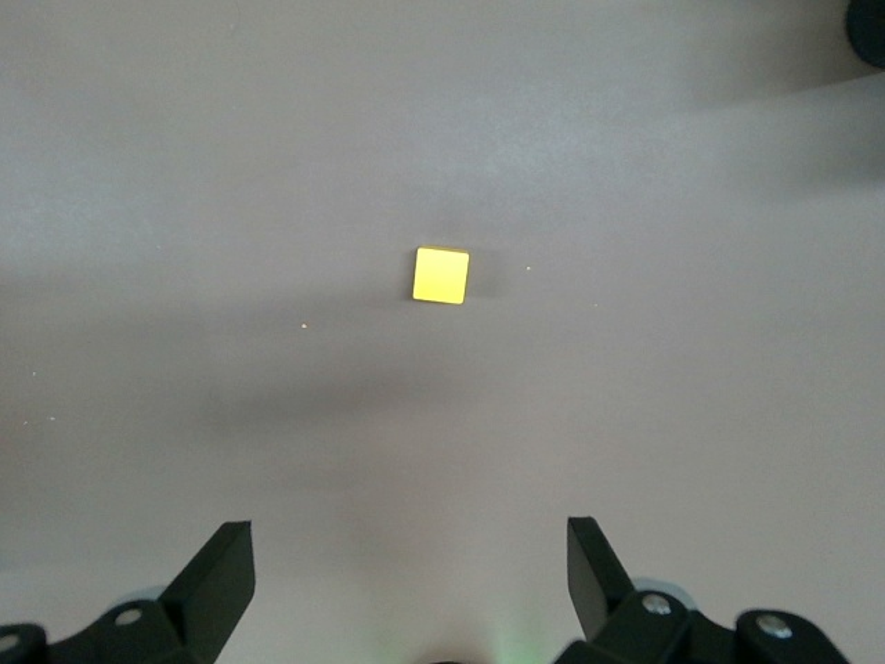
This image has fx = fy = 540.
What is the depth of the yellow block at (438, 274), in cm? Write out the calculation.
Physical size ≈ 5.2 cm
Edges: (414, 272), (468, 277)
Apparent size = sqrt((468 - 414)^2 + (277 - 272)^2) = 54 px
Distance = focal length * physical size / apparent size = 540 * 5.2 / 54 = 52.0 cm
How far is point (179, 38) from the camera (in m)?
0.511
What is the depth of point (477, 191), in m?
0.542
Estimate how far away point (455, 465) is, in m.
0.614
